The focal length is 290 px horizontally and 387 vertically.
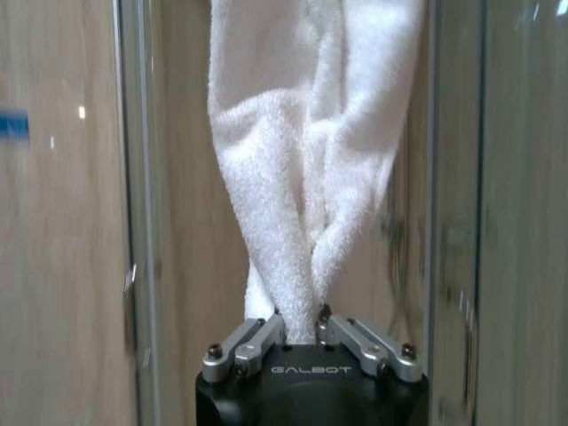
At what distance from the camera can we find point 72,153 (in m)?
0.696

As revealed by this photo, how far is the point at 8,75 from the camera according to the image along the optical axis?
661 millimetres

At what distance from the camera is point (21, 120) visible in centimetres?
66.4

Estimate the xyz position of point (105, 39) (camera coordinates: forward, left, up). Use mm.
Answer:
(718, 459, 334)

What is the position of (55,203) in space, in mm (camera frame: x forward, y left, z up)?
(691, 562, 26)

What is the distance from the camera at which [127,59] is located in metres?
0.514

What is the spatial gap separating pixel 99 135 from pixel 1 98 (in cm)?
19.7

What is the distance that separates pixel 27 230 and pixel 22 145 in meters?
0.148

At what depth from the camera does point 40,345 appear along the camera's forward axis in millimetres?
710

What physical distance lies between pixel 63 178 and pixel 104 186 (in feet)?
0.280

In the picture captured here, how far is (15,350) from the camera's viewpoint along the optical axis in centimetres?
70.1

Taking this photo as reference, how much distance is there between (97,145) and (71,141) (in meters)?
0.053

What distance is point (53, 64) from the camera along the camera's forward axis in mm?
682

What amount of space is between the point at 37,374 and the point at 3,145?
1.381 ft

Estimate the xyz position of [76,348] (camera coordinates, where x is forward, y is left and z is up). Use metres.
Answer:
(0.731, 0.541, -0.249)

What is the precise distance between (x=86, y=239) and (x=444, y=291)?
31.09 inches

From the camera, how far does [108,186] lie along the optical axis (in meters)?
0.732

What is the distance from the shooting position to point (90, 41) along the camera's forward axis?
70.8 centimetres
